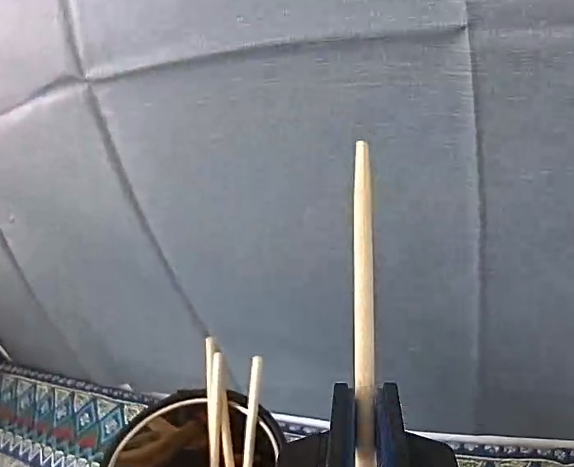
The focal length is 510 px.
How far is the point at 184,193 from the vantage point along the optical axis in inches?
11.85

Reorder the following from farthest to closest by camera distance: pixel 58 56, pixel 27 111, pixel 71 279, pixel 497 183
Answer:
pixel 71 279 → pixel 27 111 → pixel 58 56 → pixel 497 183

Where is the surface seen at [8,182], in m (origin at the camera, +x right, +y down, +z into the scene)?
(-0.225, -0.044, 0.364)

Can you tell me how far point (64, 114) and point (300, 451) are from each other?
0.278 metres

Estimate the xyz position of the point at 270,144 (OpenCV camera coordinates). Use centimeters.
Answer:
(-0.9, -4.6, 26.0)

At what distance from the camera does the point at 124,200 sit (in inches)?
12.73

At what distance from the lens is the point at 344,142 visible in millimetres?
245

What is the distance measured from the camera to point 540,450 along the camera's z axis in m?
0.338

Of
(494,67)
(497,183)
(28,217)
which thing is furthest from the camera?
(28,217)

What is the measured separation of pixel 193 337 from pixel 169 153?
0.169 metres

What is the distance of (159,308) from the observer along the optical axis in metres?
0.386

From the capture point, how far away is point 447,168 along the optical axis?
0.764 feet

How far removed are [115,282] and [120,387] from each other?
179 mm

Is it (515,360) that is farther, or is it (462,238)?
(515,360)

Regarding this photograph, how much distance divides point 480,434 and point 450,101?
27.3cm

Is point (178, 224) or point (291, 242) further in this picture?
point (178, 224)

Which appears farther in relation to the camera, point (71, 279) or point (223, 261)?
point (71, 279)

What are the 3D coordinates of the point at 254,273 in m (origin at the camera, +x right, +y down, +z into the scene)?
(-0.021, 0.025, 0.323)

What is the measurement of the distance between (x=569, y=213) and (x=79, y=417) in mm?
497

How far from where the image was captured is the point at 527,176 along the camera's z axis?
0.719ft

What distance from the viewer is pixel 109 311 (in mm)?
419

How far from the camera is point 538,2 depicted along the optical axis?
173 millimetres

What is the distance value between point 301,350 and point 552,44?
0.259 meters
